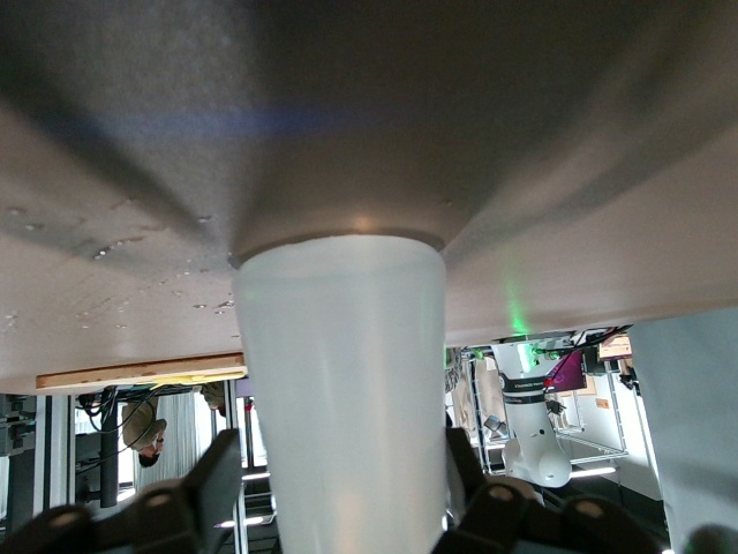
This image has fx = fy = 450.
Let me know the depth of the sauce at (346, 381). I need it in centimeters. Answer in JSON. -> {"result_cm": 11.9}
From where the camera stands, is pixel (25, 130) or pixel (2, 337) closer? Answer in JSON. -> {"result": "pixel (25, 130)"}
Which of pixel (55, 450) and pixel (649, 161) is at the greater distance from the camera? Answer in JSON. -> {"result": "pixel (55, 450)"}
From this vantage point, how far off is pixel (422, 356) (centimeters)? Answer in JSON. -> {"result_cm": 12.8}
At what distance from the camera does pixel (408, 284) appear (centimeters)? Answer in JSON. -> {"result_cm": 12.4}
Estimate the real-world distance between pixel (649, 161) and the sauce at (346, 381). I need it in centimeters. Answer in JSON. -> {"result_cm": 8.9}
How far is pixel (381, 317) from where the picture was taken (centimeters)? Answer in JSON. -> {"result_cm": 12.0}
